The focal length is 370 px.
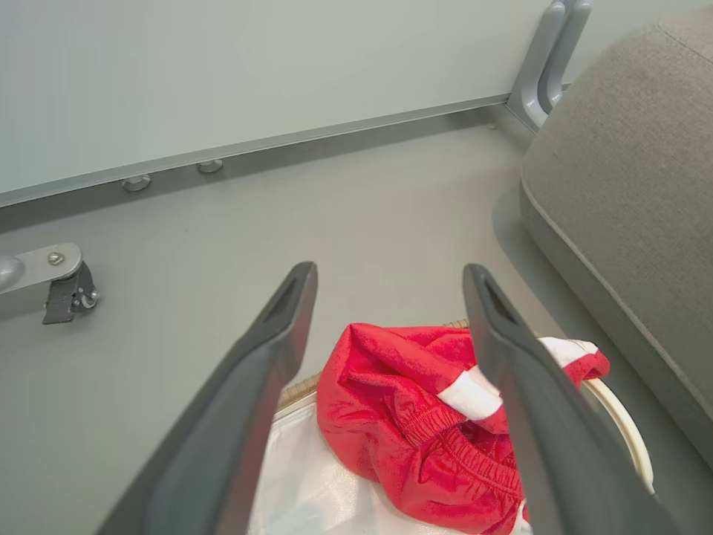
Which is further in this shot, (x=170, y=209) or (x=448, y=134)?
(x=448, y=134)

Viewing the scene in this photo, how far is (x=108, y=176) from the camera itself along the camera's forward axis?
48.0cm

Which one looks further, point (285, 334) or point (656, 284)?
point (656, 284)

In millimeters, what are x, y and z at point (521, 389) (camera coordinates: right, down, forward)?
(33, 24, 70)

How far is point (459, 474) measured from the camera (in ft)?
0.861

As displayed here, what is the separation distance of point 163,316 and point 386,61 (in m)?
0.456

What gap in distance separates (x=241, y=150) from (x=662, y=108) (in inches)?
19.71

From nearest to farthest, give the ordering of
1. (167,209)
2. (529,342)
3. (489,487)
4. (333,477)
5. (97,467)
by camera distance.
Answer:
(529,342) → (489,487) → (333,477) → (97,467) → (167,209)

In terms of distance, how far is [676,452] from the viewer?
1.295 feet

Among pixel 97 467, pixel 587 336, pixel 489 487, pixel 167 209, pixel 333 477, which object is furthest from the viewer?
pixel 167 209

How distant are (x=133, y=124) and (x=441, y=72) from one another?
44.5 centimetres

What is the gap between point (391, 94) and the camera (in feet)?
1.814

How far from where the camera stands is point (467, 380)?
10.11 inches

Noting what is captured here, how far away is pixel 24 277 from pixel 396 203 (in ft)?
1.560

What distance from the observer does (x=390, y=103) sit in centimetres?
56.6

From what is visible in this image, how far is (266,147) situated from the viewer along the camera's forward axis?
543 millimetres

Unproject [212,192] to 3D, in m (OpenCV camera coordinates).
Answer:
(-0.221, -0.117, 0.568)

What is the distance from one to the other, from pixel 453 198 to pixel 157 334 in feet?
1.557

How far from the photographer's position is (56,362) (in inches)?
16.56

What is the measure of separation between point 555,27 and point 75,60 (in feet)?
2.194

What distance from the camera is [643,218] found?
12.66 inches

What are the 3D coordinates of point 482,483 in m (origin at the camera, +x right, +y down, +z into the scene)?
(0.093, 0.159, 0.261)

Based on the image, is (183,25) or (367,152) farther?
(367,152)
